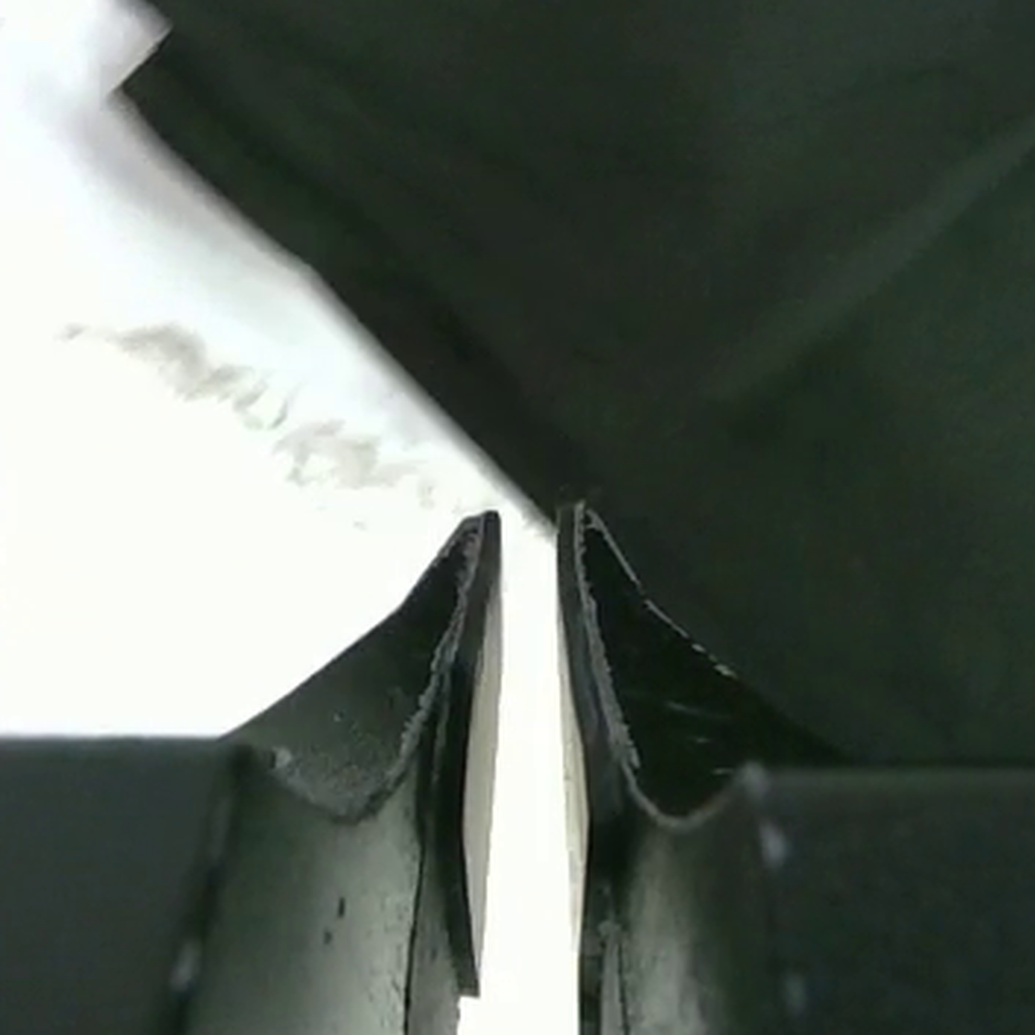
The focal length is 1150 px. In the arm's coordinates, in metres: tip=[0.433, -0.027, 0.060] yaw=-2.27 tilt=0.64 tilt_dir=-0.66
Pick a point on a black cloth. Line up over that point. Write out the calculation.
Black cloth: at (878, 127)
Where the gripper would land: (537, 444)
Error right in the image ~ 0.054 m
Error up in the image ~ 0.052 m
Image right, in the arm's axes = (cos(yaw), sin(yaw)) = (cos(-2.27), sin(-2.27)) = (-0.644, -0.765)
Image up, in the arm's axes = (-sin(yaw), cos(yaw)) = (0.765, -0.644)
Move = error right * image right + error up * image up = 0.054 * (-0.644, -0.765) + 0.052 * (0.765, -0.644) = (0.005, -0.075) m
Target = tip + move = (0.433, -0.027) + (0.005, -0.075) = (0.438, -0.102) m
Distance to move = sqrt(0.005**2 + (-0.075)**2) = 0.075 m
Already lined up (within 0.02 m)? 0.075 >= 0.02, so no
